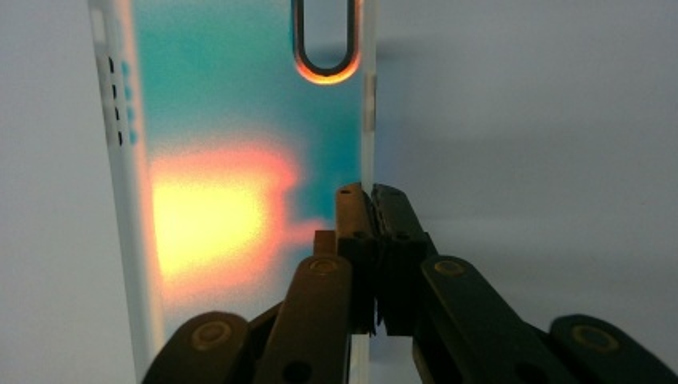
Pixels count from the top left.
which one is more distant the surface at (650, 212) or the surface at (354, 244) Answer: The surface at (650, 212).
Is the surface at (422, 340) in excess of 4 centimetres from the lens? True or false? Answer: True.
Identify the one closer to the camera: the surface at (448, 274) or the surface at (120, 192). Answer: The surface at (448, 274).
What's the range from the camera to the surface at (560, 248)? A rough figure will do. Say it as you would aloud. Answer: Eleven centimetres.
How far off is the surface at (472, 50) from whoever took this picture? A rough figure will do. Say it as you would aloud. Answer: Twelve centimetres.
Find the distance between the surface at (560, 248) and the surface at (120, 192). A rough figure will do. Say it as you would aloud. Answer: Eighteen centimetres.
